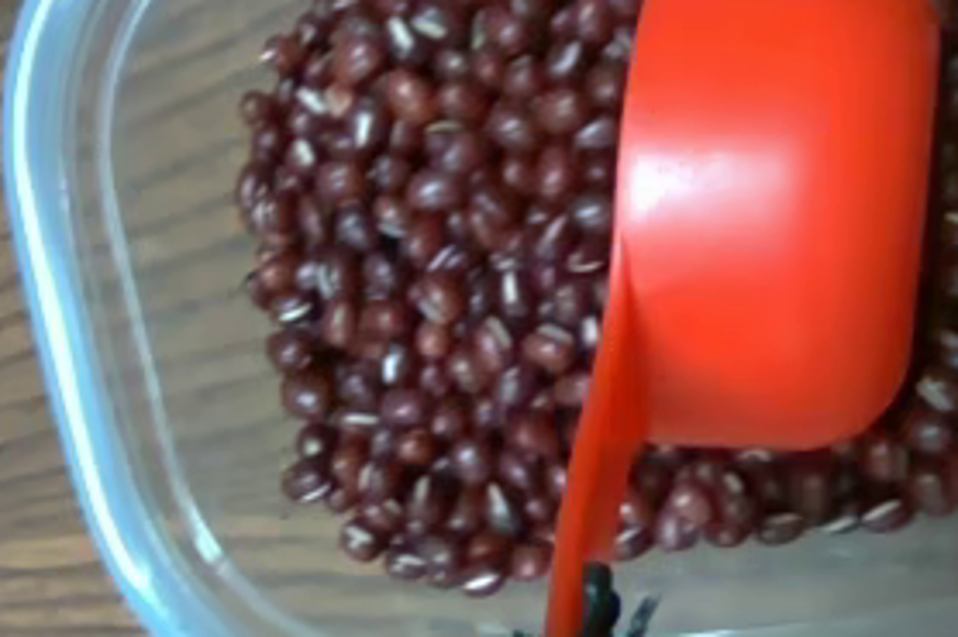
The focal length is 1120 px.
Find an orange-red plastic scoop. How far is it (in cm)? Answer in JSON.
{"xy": [773, 136], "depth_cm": 11.6}
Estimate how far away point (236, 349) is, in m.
0.225
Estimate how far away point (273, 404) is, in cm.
22.3
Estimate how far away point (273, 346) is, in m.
0.170
